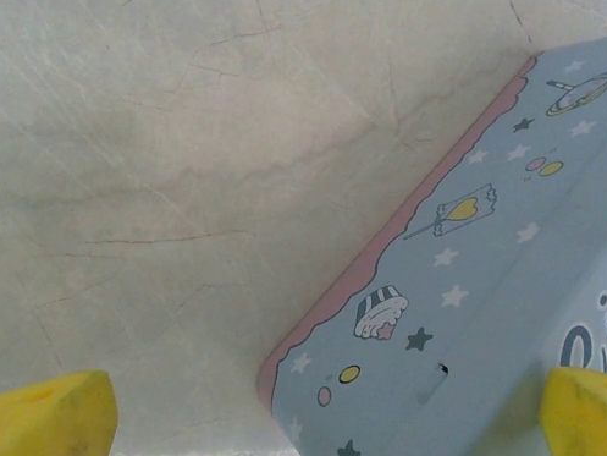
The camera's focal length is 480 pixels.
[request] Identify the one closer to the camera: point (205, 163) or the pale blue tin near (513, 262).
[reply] The pale blue tin near (513, 262) is closest.
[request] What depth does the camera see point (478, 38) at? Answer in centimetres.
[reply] Roughly 16.6 centimetres.
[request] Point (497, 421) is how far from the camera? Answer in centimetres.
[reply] 8.7 centimetres or so.
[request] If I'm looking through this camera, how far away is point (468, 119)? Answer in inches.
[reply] About 6.7 inches from the camera.
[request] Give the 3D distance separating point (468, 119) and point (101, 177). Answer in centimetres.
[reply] Roughly 12.3 centimetres.
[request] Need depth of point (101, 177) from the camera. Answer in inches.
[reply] The depth is 4.8 inches.
